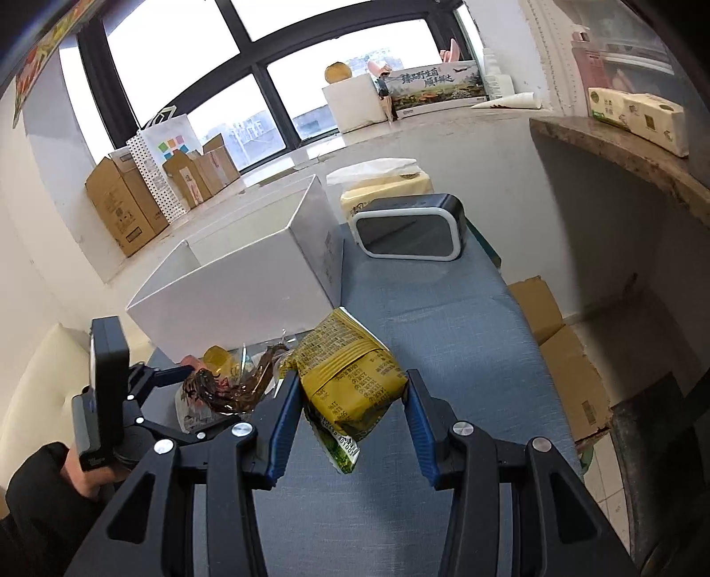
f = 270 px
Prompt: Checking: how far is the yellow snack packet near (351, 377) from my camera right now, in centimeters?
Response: 11.1 cm

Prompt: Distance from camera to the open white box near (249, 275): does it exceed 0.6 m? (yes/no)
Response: no

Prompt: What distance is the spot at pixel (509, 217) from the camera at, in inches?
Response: 21.1 in

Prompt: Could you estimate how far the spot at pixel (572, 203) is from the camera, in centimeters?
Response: 48.3 cm

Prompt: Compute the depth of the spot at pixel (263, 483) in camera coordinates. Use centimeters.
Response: 6.2 cm

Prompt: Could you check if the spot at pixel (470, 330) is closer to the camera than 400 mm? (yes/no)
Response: yes

